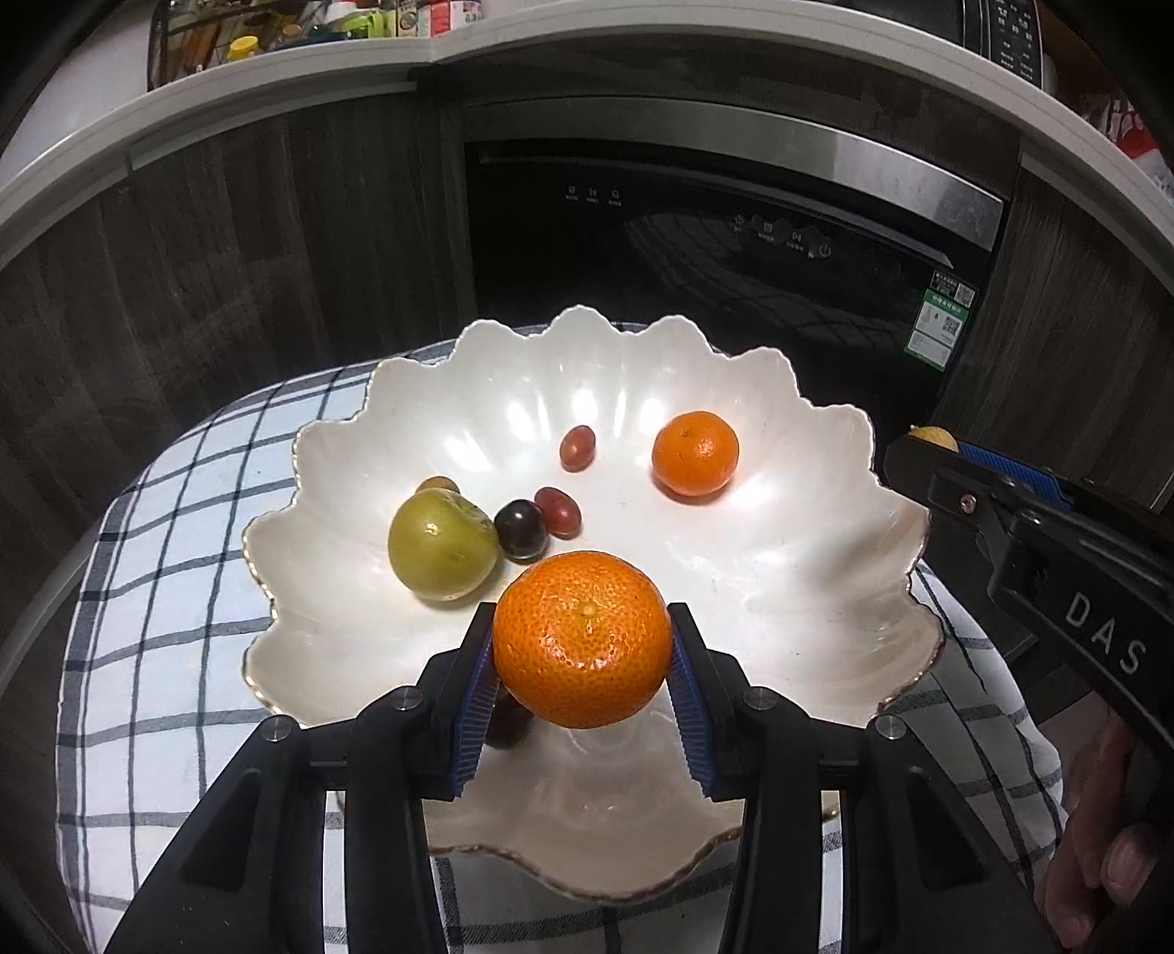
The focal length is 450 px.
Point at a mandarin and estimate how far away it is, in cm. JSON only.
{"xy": [582, 639], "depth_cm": 9.3}
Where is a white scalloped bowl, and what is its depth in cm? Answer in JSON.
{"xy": [793, 588], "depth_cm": 19.3}
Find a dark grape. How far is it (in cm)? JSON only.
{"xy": [519, 530], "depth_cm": 20.1}
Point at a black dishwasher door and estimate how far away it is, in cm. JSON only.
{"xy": [734, 243], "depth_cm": 35.8}
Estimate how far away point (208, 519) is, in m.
0.230
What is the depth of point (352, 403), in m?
0.313
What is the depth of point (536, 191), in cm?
43.4
